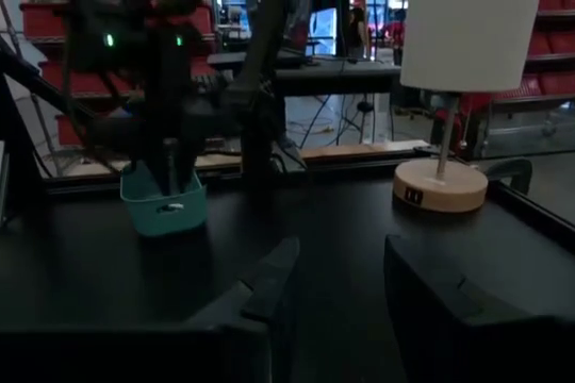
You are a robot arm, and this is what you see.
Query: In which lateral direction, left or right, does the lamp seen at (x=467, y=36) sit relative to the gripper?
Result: right
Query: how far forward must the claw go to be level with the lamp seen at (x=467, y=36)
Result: about 37.0 cm
